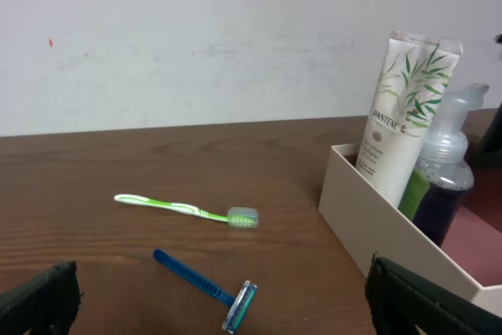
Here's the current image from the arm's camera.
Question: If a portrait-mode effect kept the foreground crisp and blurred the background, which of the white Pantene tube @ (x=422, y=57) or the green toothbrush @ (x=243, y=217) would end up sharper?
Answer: the white Pantene tube

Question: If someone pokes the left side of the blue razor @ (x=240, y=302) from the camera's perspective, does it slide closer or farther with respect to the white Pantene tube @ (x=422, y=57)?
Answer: closer

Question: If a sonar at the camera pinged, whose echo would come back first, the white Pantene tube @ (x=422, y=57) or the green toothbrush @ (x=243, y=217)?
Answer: the white Pantene tube

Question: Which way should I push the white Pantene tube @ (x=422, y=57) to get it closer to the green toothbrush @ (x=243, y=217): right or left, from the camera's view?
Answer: left

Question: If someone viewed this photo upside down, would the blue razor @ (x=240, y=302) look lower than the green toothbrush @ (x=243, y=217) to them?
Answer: no

